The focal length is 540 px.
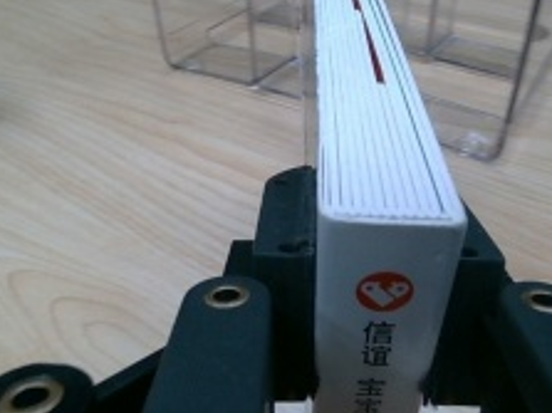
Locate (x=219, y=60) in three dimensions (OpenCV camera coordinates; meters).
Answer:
(-0.040, -0.105, 0.387)

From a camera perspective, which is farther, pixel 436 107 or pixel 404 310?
pixel 436 107

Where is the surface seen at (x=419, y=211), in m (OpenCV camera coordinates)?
(0.017, 0.001, 0.064)

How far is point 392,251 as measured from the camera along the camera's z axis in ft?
0.214

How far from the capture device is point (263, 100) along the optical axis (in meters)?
0.346

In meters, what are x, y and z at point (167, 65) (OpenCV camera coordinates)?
(-0.078, -0.103, 0.395)

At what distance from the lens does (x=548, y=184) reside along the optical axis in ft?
0.868

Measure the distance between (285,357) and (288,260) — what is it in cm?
1.6

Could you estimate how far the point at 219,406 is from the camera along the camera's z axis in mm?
55

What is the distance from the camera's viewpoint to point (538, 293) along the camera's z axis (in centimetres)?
7.2

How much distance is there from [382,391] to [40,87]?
366 mm

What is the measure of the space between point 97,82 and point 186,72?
62 mm

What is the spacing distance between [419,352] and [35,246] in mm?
225

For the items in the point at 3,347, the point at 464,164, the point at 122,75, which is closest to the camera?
the point at 3,347

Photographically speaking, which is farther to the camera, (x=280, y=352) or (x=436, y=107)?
(x=436, y=107)

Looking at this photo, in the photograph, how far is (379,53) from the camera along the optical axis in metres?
0.098

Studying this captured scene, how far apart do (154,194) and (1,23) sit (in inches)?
12.07

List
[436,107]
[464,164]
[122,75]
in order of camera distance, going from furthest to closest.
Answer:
[122,75]
[436,107]
[464,164]

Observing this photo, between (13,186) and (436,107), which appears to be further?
(436,107)

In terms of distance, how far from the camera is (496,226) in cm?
24.3

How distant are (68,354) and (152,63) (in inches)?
9.82

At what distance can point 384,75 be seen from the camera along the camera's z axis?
3.58 inches

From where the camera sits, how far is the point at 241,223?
258 millimetres
